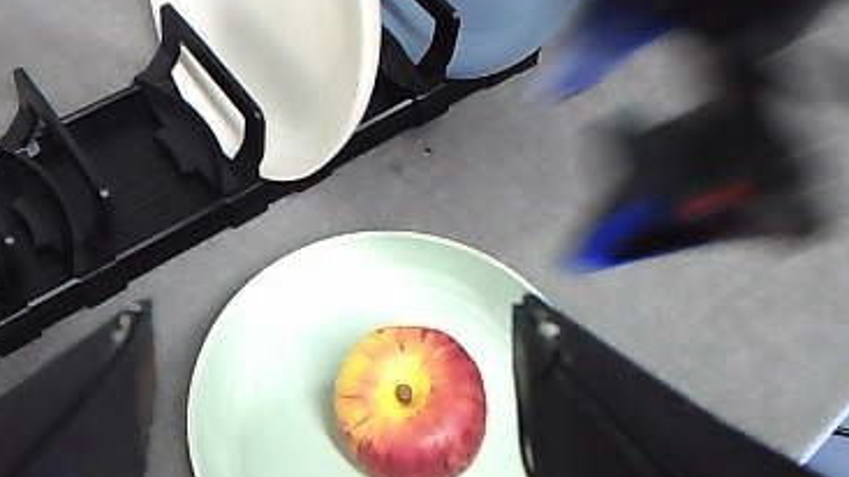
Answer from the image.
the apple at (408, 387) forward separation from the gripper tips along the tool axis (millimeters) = 284
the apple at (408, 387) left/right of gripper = right
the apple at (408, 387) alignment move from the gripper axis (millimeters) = right: 32, down: 204
